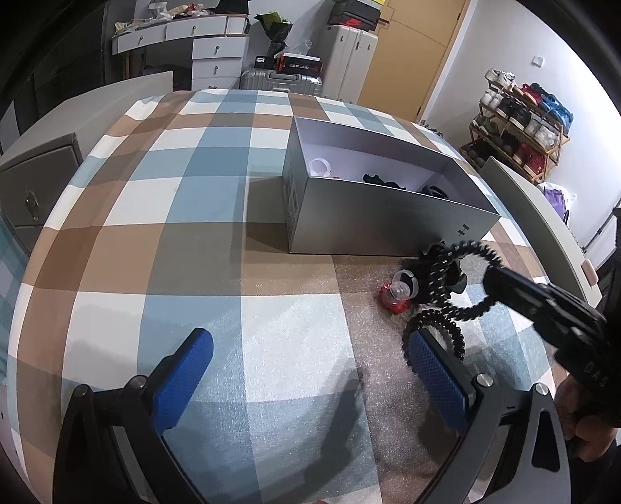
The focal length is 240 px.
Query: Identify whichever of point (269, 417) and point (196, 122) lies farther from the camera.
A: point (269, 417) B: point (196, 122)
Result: B
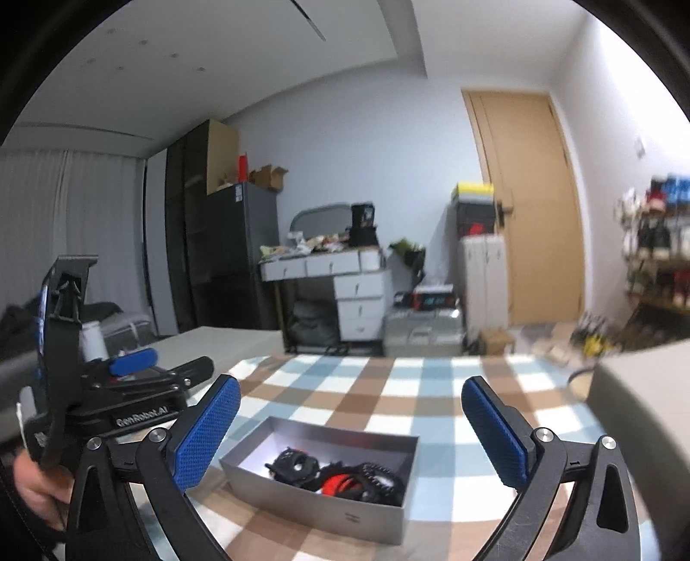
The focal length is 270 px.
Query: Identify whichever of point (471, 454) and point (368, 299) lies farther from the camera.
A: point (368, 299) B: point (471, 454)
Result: A
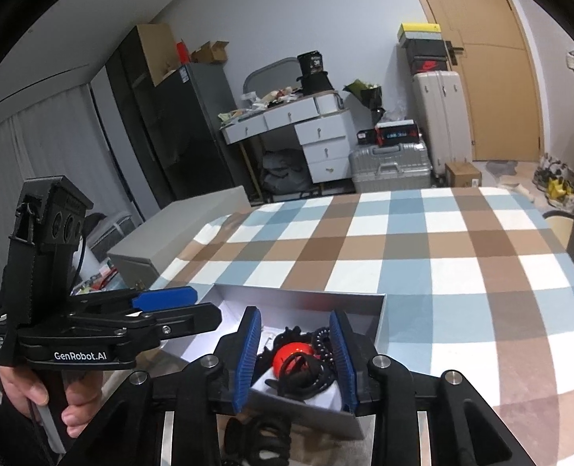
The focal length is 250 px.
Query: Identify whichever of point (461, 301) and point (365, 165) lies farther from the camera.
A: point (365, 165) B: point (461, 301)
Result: A
